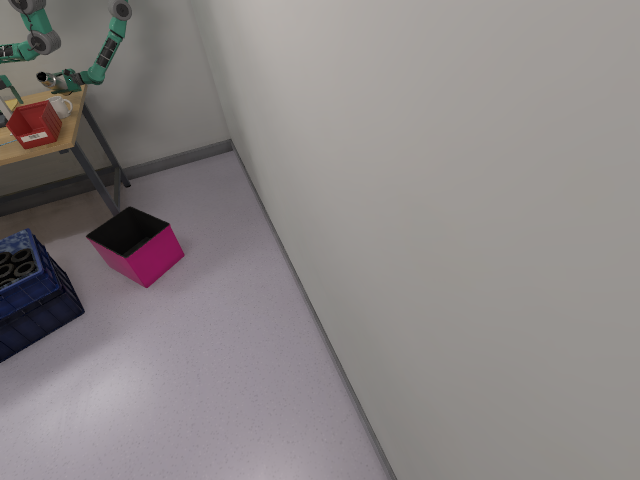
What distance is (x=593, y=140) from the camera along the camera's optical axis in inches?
8.69

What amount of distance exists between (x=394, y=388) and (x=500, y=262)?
59.0 centimetres

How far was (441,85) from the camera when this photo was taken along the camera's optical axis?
13.15 inches

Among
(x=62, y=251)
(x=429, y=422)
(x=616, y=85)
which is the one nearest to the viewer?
(x=616, y=85)

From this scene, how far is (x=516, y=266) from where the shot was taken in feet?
1.053

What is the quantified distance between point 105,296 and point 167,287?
345 millimetres

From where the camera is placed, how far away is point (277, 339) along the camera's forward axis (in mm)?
1701

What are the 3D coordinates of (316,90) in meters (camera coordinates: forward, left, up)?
(0.657, 0.006, 0.270)

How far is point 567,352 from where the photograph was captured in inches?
11.74

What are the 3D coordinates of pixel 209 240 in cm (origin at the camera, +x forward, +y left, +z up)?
(225.8, 68.6, -0.3)

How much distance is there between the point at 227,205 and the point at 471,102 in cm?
232.9

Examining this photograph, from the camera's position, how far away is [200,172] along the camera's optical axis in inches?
112.35

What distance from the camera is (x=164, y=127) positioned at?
274.8 cm

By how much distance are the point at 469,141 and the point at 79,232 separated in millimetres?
2760

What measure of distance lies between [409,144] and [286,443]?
1.316 meters

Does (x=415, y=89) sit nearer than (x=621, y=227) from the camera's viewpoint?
No

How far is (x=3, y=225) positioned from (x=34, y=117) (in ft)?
4.040

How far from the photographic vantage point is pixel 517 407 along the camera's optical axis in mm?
393

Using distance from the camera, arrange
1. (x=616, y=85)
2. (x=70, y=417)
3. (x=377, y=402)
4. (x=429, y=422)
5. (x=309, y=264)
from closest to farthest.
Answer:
1. (x=616, y=85)
2. (x=429, y=422)
3. (x=377, y=402)
4. (x=309, y=264)
5. (x=70, y=417)

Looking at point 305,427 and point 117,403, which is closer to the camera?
point 305,427

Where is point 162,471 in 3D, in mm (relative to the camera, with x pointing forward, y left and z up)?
(1347, 583, -858)

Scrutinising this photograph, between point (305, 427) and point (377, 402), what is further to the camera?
point (305, 427)

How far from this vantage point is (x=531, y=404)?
0.367 m
